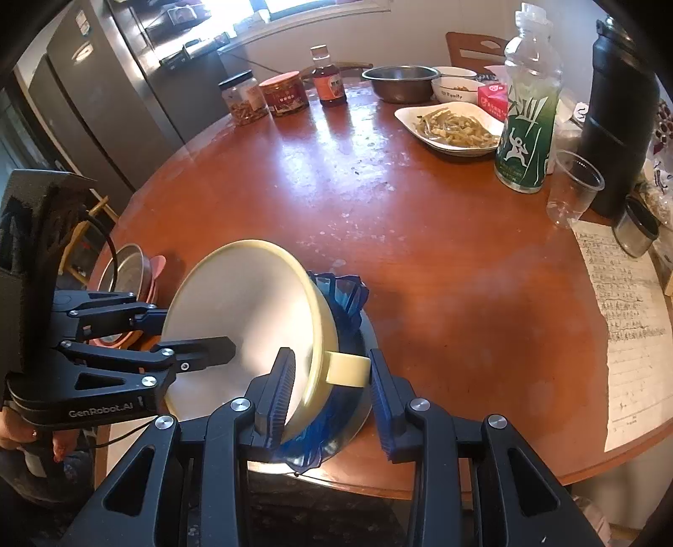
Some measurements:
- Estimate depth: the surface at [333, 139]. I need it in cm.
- Close to 38.2 cm.
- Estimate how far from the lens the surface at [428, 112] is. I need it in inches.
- Somewhere near 13.3 in.
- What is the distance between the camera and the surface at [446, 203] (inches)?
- Roughly 10.0 in.
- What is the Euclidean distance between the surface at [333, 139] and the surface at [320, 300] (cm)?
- approx 37.1 cm
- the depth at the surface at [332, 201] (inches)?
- It's about 11.6 in away.
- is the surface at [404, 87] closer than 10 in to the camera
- No
